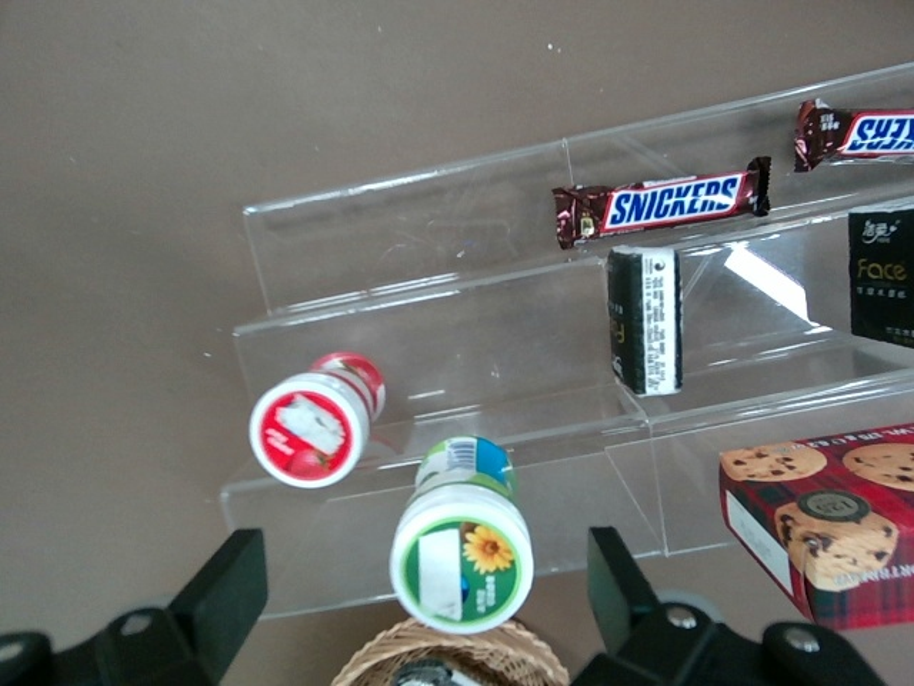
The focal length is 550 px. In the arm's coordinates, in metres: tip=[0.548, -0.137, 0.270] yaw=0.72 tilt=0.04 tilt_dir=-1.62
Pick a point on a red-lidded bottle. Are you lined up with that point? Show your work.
Red-lidded bottle: at (313, 420)
Spot straight below the gripper: (461, 359)
Offset right in the image ≈ -0.064 m
Offset up in the image ≈ 0.001 m
Image right, in the arm's axes = (cos(yaw), sin(yaw)) = (cos(0.72), sin(0.72)) = (0.752, 0.659)
Image up, in the arm's axes = (-sin(yaw), cos(yaw)) = (-0.659, 0.752)
Move = offset right × image right + offset up × image up = -0.064 × (0.752, 0.659) + 0.001 × (-0.659, 0.752) = (-0.049, -0.041) m
Goal = tip + move = (0.548, -0.137) + (-0.049, -0.041) = (0.499, -0.178) m
Distance to move = √((-0.049)² + (-0.041)²) = 0.064 m
Lined up (within 0.02 m)? 0.064 ≥ 0.02, so no
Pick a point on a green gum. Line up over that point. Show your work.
Green gum: at (460, 540)
Spot straight below the gripper: (461, 359)
Offset right in the image ≈ 0.007 m
Offset up in the image ≈ -0.027 m
Image right, in the arm's axes = (cos(yaw), sin(yaw)) = (cos(0.72), sin(0.72)) = (0.752, 0.659)
Image up, in the arm's axes = (-sin(yaw), cos(yaw)) = (-0.659, 0.752)
Move = offset right × image right + offset up × image up = 0.007 × (0.752, 0.659) + (-0.027) × (-0.659, 0.752) = (0.023, -0.016) m
Goal = tip + move = (0.548, -0.137) + (0.023, -0.016) = (0.571, -0.153) m
Distance to move = √(0.023² + (-0.016)²) = 0.028 m
Already lined up (within 0.02 m)? 0.028 ≥ 0.02, so no
